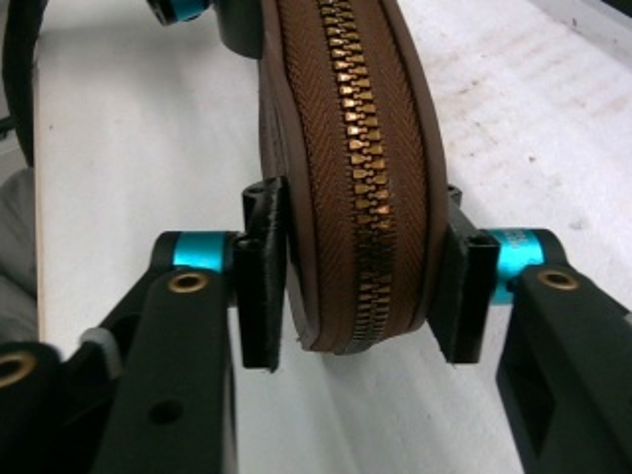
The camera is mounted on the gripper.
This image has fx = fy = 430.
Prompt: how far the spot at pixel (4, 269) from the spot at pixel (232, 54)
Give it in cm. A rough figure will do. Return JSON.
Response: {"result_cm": 22}

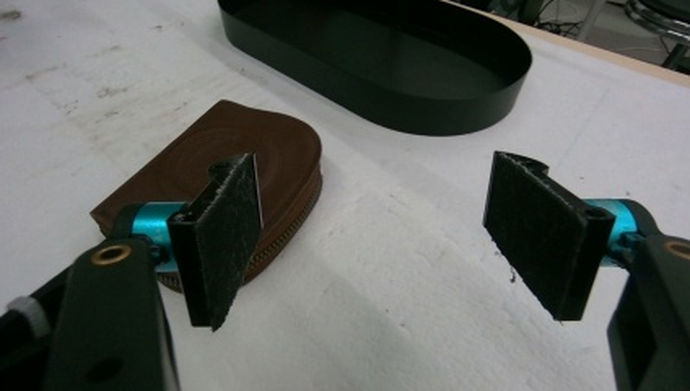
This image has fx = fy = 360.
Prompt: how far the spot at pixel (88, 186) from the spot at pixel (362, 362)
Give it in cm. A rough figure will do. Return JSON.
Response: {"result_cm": 18}

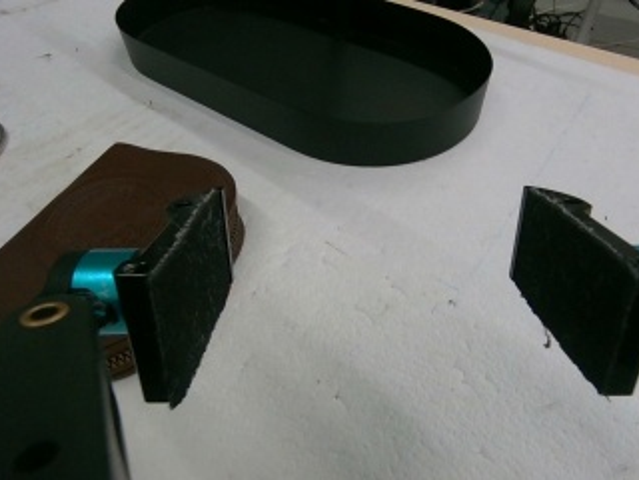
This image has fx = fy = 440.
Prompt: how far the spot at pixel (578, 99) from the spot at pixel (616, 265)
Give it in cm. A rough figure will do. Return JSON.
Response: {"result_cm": 26}

